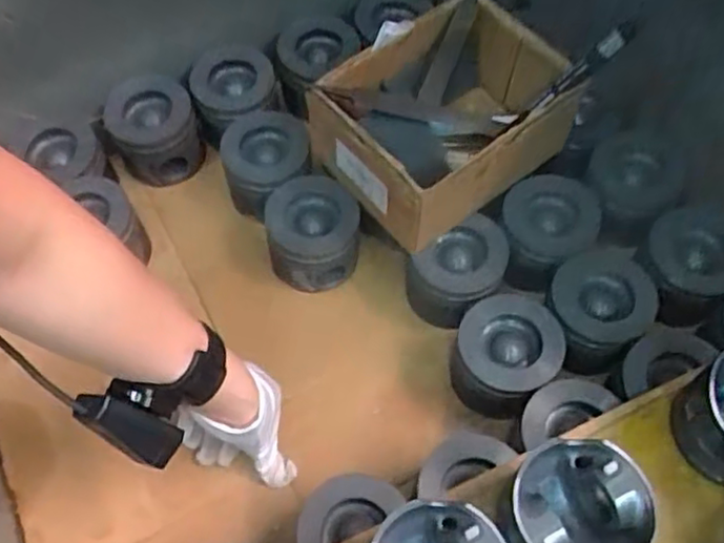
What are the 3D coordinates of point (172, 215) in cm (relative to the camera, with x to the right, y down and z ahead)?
(-20.1, -5.9, 74.2)

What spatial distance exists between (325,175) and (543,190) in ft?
0.709

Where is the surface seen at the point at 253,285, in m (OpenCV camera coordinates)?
(-0.111, 0.014, 0.714)

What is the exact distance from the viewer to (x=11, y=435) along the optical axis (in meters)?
0.627

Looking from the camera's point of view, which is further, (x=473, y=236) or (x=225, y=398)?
(x=473, y=236)

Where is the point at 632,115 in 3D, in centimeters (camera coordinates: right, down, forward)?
(27.8, -16.1, 73.9)

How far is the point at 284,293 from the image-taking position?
2.329 feet

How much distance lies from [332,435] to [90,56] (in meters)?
0.436

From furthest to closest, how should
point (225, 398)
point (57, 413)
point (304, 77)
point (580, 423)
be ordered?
point (304, 77), point (57, 413), point (580, 423), point (225, 398)

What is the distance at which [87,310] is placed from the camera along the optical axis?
359 mm

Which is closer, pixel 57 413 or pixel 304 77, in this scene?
pixel 57 413

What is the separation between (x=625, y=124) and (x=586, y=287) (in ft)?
0.662

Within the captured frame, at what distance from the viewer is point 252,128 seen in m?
0.735

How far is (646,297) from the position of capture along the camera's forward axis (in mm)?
625

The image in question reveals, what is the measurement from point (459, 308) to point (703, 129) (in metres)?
0.300

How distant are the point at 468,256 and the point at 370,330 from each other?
0.392ft

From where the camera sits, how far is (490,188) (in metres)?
0.659

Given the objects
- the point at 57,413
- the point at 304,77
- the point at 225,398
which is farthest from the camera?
the point at 304,77

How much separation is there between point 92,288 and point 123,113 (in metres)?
0.437

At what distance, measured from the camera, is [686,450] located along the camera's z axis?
520mm

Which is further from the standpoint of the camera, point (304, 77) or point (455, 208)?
point (304, 77)

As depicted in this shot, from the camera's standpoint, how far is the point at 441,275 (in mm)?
653

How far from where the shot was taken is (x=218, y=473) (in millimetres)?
608
